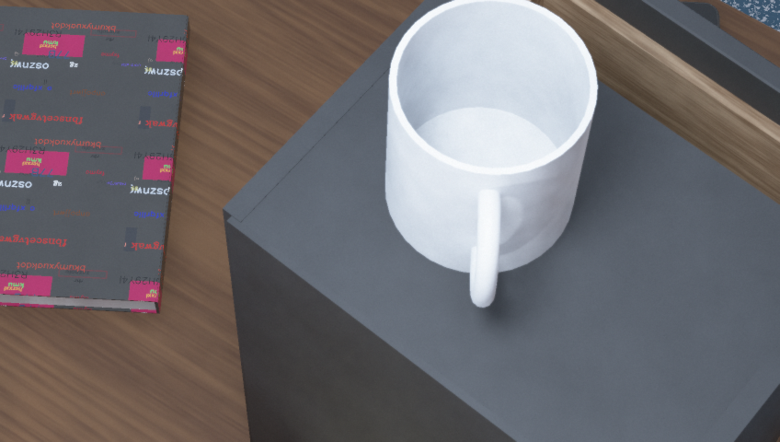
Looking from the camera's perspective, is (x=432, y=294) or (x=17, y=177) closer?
(x=432, y=294)

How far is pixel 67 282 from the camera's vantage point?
125.3cm

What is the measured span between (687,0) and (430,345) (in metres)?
0.549

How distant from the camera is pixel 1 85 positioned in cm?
131.7

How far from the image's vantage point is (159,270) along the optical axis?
125.9 cm

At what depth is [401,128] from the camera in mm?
851

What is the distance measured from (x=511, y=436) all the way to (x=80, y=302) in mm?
449

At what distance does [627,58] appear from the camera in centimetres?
104.4

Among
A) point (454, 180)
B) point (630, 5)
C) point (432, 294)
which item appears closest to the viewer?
point (454, 180)

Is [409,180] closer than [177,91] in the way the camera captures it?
Yes

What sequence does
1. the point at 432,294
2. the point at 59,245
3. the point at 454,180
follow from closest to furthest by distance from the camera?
the point at 454,180, the point at 432,294, the point at 59,245

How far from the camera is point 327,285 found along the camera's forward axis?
0.920 metres

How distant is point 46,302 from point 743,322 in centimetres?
51.3

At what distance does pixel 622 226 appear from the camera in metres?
0.937

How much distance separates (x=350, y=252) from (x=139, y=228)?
14.62 inches

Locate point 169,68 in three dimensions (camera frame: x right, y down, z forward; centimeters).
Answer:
(-14.6, -10.1, 132.5)

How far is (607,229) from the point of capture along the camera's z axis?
0.936 m

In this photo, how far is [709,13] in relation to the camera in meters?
1.365

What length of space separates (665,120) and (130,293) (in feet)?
1.227

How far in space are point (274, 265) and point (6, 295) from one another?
1.219ft

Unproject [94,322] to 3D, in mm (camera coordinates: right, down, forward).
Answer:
(-186, 64, 1261)

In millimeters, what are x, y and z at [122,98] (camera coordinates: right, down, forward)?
(-175, -80, 1314)

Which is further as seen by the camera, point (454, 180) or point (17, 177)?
point (17, 177)
